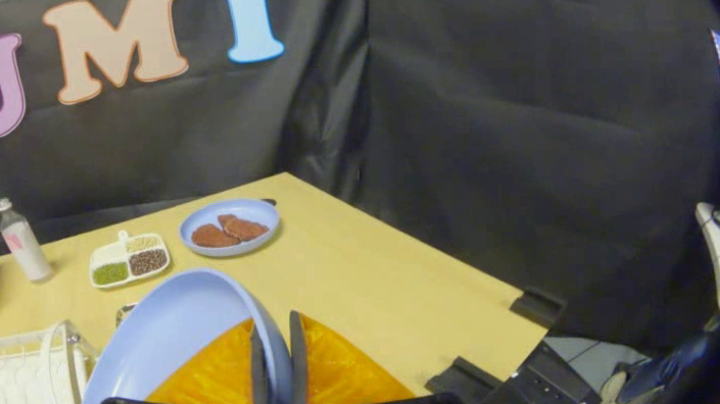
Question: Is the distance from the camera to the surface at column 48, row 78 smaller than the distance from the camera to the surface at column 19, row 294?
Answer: nope

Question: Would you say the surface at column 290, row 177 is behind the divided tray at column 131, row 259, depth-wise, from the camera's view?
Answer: yep

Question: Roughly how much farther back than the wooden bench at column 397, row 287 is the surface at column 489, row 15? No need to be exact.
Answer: Something like 232 mm.

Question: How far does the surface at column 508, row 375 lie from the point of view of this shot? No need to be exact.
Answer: Around 352 mm.

